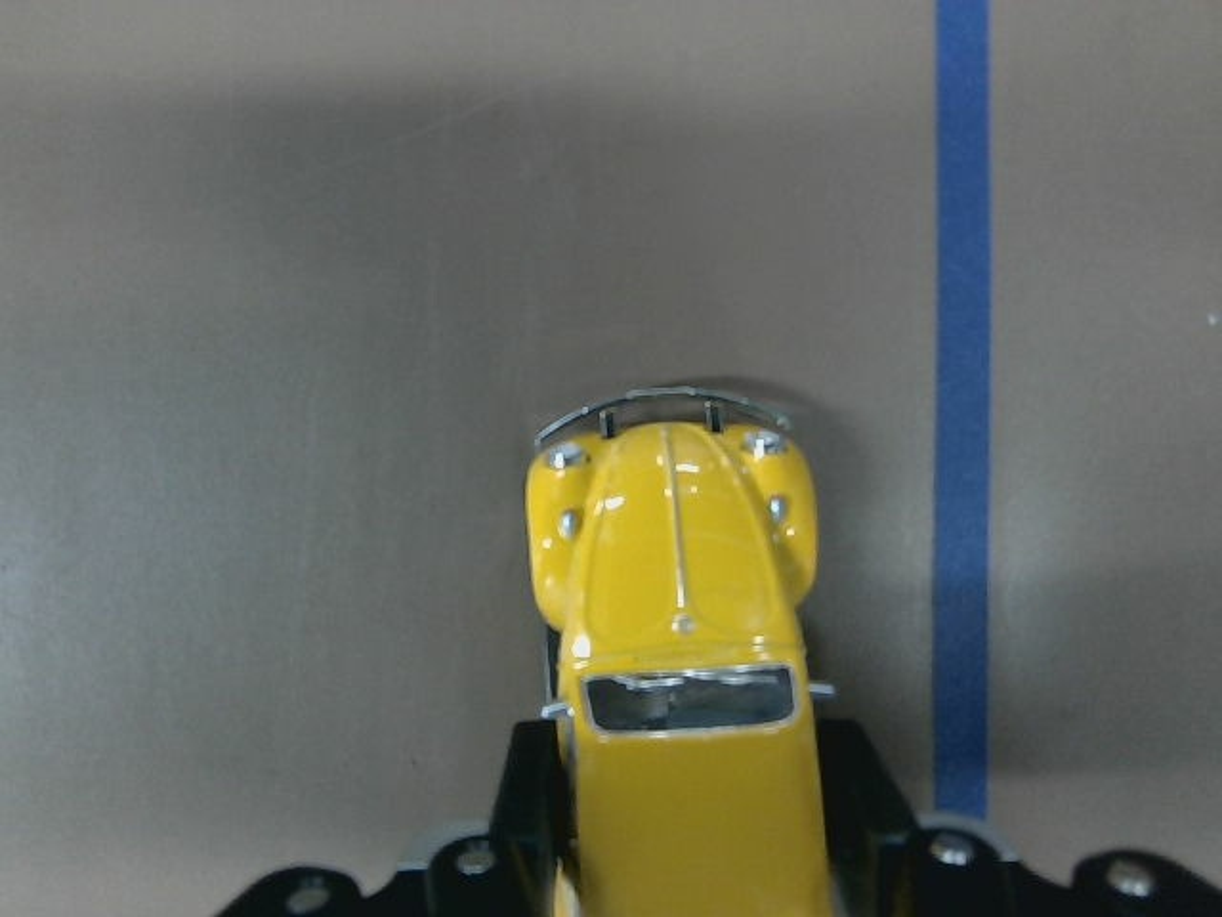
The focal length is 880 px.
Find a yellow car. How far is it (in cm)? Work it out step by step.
Position in the image: (673, 526)
Endpoints: (556, 659), (804, 649)
Apparent span = sqrt((804 - 556)^2 + (659 - 649)^2) = 248 px
Physical span ≈ 3.7 cm
Depth = focal length * physical span / apparent span = 880 * 3.7 / 248 = 13.1 cm
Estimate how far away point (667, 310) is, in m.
0.164
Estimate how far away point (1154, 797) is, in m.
0.171
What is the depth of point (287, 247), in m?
0.161
